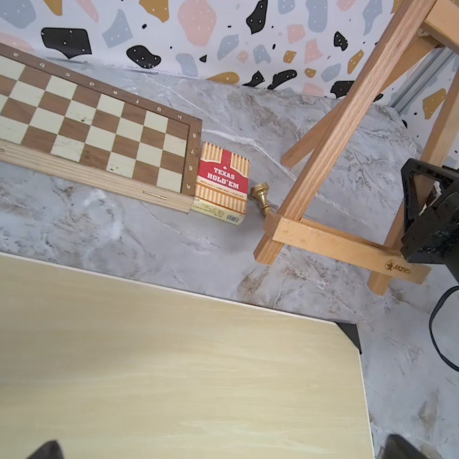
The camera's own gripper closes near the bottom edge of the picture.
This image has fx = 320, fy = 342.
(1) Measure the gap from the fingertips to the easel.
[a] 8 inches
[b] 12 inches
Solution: b
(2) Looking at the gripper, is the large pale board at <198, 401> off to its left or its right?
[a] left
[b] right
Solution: a
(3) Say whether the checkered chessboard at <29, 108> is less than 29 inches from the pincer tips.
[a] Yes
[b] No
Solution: a
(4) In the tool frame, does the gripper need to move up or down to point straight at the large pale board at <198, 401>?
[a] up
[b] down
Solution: b
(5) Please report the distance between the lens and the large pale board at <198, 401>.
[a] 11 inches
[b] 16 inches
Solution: a
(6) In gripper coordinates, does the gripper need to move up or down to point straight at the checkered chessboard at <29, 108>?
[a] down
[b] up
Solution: b
